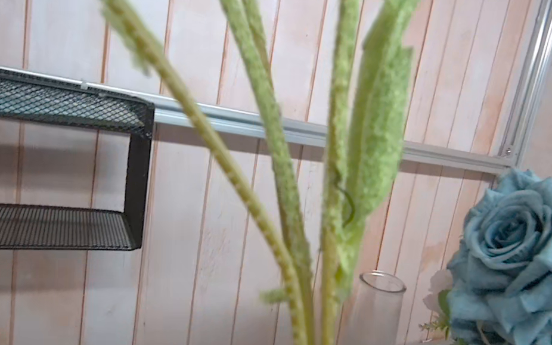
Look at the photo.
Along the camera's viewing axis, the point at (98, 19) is 0.485 meters out.
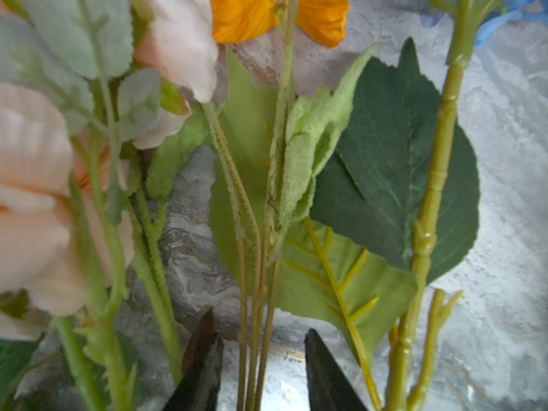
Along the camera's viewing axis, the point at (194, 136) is 0.098 meters out.
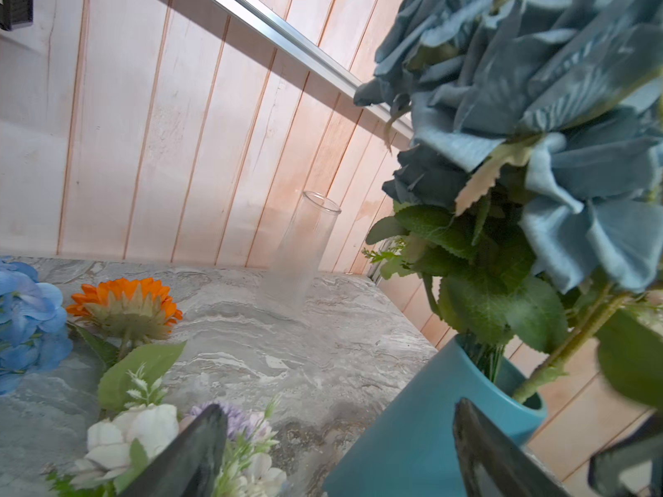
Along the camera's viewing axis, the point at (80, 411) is 0.254 meters out.
